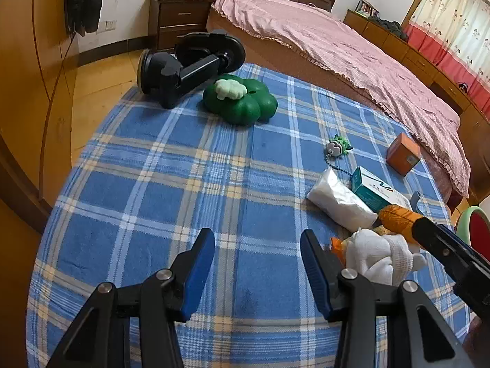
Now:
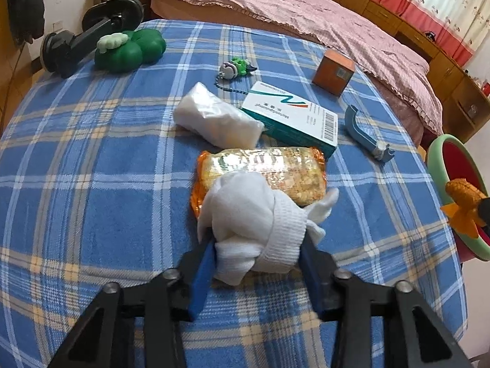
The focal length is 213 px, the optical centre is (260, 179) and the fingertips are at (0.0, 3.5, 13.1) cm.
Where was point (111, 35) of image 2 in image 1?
[229, 82]
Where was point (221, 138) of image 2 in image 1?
[345, 219]
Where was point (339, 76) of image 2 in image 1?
[409, 161]
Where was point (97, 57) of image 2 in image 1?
[210, 100]
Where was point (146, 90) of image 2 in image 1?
[269, 155]
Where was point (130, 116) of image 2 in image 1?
[264, 181]
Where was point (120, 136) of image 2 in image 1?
[259, 202]
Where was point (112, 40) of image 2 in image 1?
[234, 90]
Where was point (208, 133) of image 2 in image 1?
[335, 213]
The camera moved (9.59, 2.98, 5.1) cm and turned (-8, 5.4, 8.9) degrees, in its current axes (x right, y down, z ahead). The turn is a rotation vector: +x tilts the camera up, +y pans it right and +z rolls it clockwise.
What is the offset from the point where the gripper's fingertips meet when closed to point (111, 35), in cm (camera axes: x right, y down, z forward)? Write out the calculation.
Match in image 1: (229, 82)
Lens distortion: too large to triangulate
Depth by eye ~ 15.7 cm
Right of the camera ~ -17.1 cm
Down from the camera ~ -16.5 cm
From the fingertips = (right, down, depth) - fingertips = (-17.1, -16.5, 15.7) - (0.0, 3.5, 13.1) = (-17.1, -20.0, 2.6) cm
Between the fingers? no
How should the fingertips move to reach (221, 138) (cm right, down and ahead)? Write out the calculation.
Match in image 1: (345, 219)
Lens distortion: too large to triangulate
Depth by eye ~ 15.2 cm
Right of the camera = (x - centre x) * depth / focal length = (221 - 260) * 15.2 / 213 = -2.8 cm
Down from the camera = (y - centre y) * depth / focal length = (138 - 179) * 15.2 / 213 = -2.9 cm
From the fingertips = (right, down, depth) - fingertips = (-2.8, -2.9, 15.2) - (0.0, 3.5, 13.1) = (-2.8, -6.4, 2.1) cm
Between the fingers? no
